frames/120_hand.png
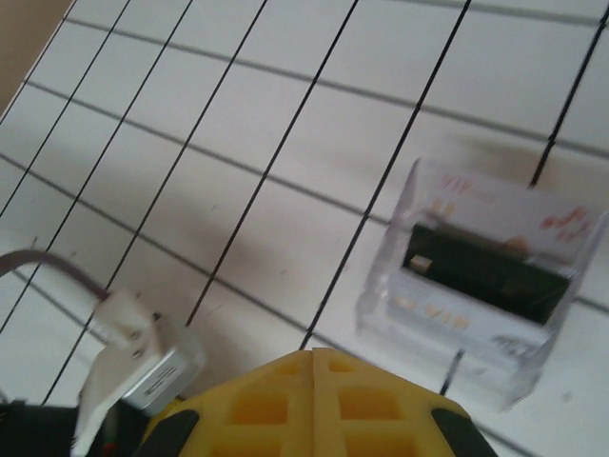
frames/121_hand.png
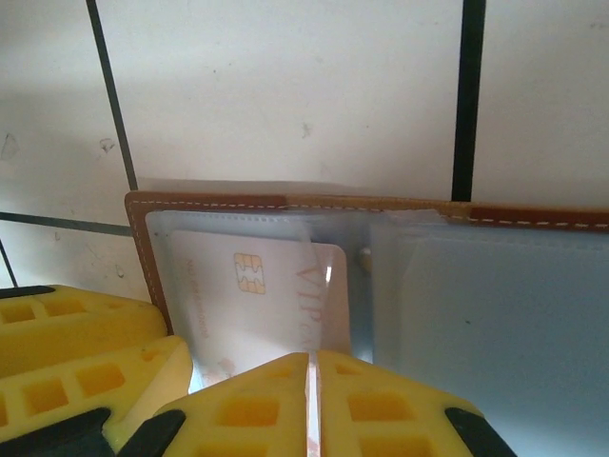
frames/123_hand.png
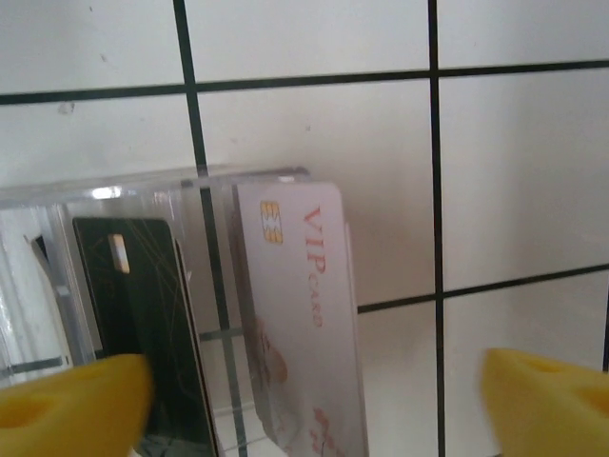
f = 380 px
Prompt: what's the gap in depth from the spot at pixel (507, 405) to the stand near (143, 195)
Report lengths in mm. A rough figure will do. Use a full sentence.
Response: Behind the spot at pixel (507, 405), at a greater camera distance, sits the stand near (143, 195), by 63 millimetres.

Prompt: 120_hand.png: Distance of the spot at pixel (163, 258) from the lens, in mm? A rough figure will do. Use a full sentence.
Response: The spot at pixel (163, 258) lies at roughly 347 millimetres from the camera.

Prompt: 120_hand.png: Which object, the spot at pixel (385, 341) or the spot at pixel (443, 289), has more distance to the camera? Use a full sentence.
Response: For the spot at pixel (385, 341) versus the spot at pixel (443, 289), the deeper object is the spot at pixel (385, 341).

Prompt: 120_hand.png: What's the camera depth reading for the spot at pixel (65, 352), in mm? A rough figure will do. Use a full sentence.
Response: From where the picture was taken, the spot at pixel (65, 352) is about 354 millimetres away.

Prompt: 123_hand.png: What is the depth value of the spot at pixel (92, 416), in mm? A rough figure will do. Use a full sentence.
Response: Along the camera's viewing axis, the spot at pixel (92, 416) is 70 millimetres out.

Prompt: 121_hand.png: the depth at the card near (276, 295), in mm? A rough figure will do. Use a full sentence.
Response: The card near (276, 295) lies at roughly 96 millimetres from the camera.

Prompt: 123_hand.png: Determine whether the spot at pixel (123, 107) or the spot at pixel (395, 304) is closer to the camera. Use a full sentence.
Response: Between the spot at pixel (123, 107) and the spot at pixel (395, 304), the one closer to the camera is the spot at pixel (123, 107).

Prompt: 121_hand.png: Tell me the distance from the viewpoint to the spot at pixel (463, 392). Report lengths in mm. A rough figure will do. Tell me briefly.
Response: The spot at pixel (463, 392) sits 81 millimetres from the camera.

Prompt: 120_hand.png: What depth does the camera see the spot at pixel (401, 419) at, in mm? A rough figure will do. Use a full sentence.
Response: The estimated depth of the spot at pixel (401, 419) from the camera is 62 millimetres.

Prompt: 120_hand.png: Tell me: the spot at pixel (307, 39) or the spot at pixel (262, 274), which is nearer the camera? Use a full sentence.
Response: Of the spot at pixel (307, 39) and the spot at pixel (262, 274), the shallower in depth is the spot at pixel (262, 274).

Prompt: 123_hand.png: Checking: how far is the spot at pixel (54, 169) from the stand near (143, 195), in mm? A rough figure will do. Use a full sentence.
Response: The spot at pixel (54, 169) and the stand near (143, 195) sit about 32 millimetres from each other.

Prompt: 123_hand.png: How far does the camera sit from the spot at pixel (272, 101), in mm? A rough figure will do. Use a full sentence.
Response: In camera coordinates, the spot at pixel (272, 101) has a depth of 148 millimetres.

